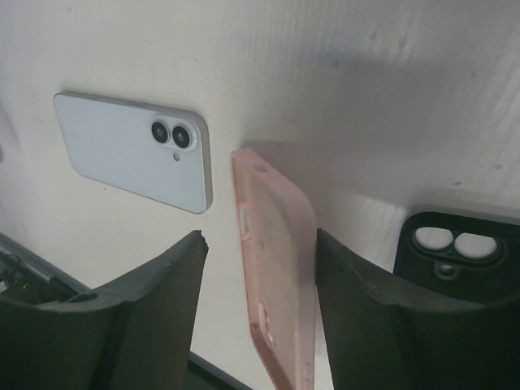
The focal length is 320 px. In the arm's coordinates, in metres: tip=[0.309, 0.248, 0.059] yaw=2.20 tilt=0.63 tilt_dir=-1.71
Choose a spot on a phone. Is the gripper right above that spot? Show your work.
Phone: at (147, 150)
Where the gripper would land: (265, 228)
Error right in the picture ≈ -0.109 m
Error up in the picture ≈ 0.015 m
Picture right, in the arm's axes = (cos(yaw), sin(yaw)) = (cos(2.20), sin(2.20)) = (-0.589, 0.808)
Picture up, in the arm's axes = (-sin(yaw), cos(yaw)) = (-0.808, -0.589)
Move = error right × picture right + error up × picture up = -0.109 × (-0.589, 0.808) + 0.015 × (-0.808, -0.589) = (0.052, -0.097) m
New position = tip + move = (0.309, 0.248) + (0.052, -0.097) = (0.361, 0.151) m
Distance to move = √(0.052² + (-0.097)²) = 0.110 m
Lined up (within 0.02 m)? 0.110 ≥ 0.02, so no
